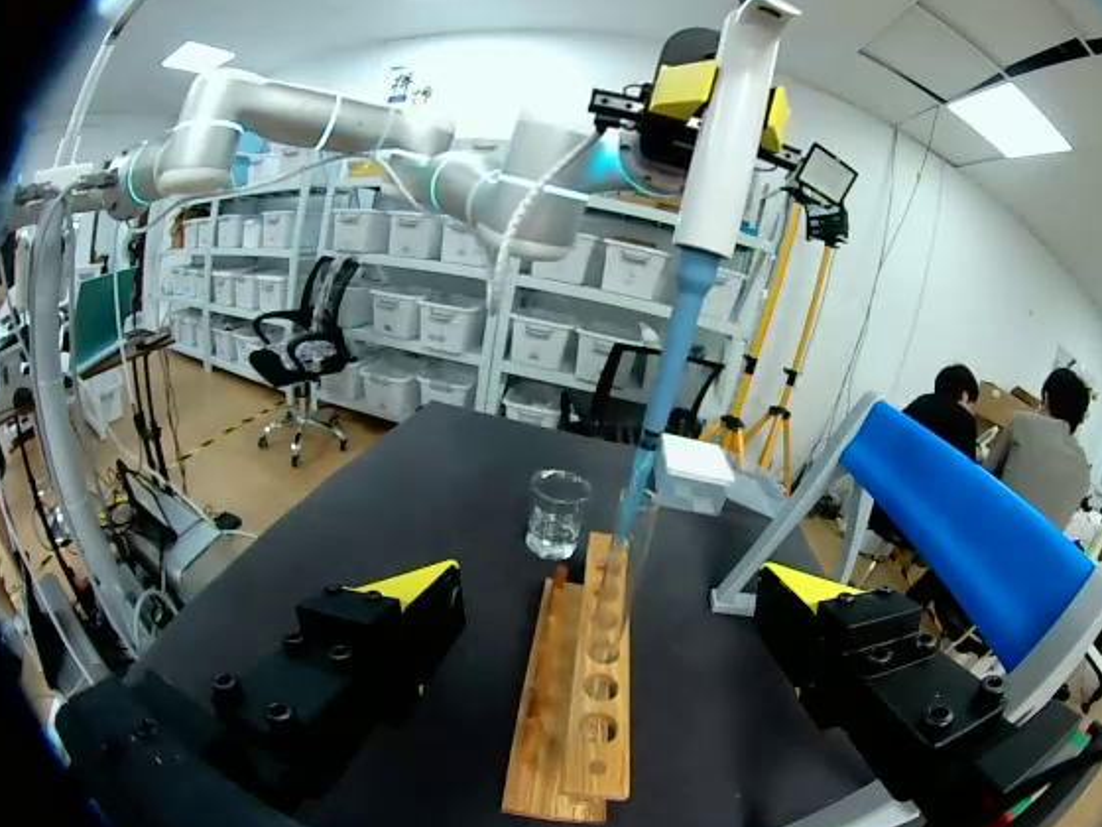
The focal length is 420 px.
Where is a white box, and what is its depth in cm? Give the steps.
Position in the image: (632, 266)
Endpoints: (605, 263), (660, 277)
Span in pixels = sqrt((660 - 605)**2 + (277 - 263)**2) = 57 px
Physical span ~ 25.2 cm
Distance = focal length * physical span / span in pixels = 420 * 25.2 / 57 = 185.7 cm
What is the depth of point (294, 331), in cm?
187.9
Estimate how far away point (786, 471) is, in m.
2.16
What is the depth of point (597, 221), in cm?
203.5
